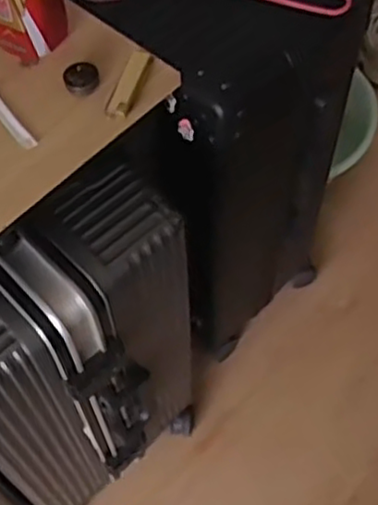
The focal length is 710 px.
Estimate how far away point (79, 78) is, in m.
0.665
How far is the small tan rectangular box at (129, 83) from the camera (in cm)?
66.9
